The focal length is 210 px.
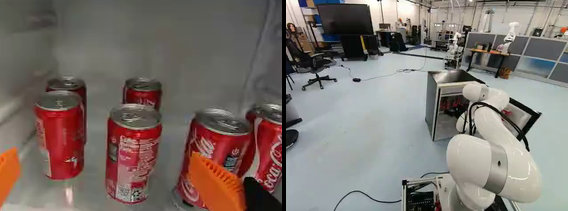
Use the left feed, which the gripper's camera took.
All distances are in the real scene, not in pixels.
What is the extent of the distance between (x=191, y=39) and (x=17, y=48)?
28.9 cm

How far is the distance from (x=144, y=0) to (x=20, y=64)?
232 mm

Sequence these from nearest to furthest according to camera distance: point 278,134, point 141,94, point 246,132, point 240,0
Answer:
point 246,132 < point 278,134 < point 141,94 < point 240,0

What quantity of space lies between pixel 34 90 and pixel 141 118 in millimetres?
201

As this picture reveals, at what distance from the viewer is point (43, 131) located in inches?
9.09

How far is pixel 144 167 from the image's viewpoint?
223 millimetres

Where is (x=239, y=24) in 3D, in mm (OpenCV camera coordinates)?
(162, -136, 391)

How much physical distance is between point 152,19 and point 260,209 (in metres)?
0.338

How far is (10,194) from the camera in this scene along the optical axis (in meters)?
0.246

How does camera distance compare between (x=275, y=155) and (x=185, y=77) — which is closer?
(x=275, y=155)

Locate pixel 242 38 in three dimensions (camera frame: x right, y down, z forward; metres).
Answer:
(0.170, -0.114, 0.400)

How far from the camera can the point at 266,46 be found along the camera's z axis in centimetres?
40.1

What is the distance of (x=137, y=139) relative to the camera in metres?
0.207

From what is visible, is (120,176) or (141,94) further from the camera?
(141,94)

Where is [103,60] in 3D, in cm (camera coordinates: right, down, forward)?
(-7.4, -8.7, 41.1)

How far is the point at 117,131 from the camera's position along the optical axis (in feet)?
0.688

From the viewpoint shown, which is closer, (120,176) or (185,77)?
(120,176)

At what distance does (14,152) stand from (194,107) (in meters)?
0.359

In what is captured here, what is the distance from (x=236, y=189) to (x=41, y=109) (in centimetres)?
19.2

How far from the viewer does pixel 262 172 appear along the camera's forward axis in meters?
0.269

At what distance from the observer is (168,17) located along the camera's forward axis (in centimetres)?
38.4

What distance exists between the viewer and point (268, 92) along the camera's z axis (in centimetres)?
40.0

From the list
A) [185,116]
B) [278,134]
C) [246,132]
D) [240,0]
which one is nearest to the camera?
[246,132]
